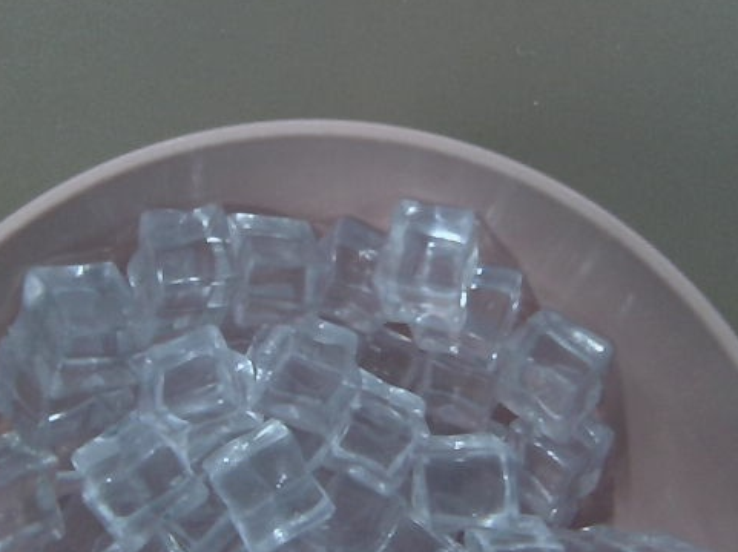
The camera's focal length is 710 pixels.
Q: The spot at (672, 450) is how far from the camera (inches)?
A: Approximately 6.7 in.
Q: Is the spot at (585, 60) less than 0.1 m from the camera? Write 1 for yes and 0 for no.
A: 0
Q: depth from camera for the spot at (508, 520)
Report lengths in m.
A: Its depth is about 0.180 m.
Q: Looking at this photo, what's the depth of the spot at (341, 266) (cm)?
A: That's 17.7 cm.
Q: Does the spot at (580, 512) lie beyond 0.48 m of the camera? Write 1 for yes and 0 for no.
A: 0
